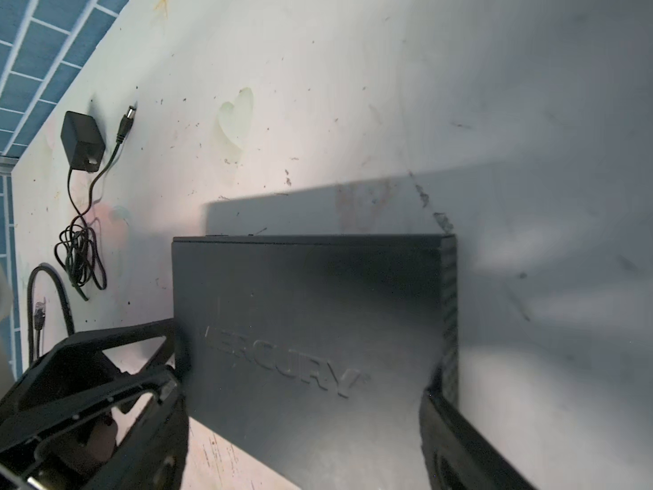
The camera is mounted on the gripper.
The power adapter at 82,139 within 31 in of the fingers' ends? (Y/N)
Y
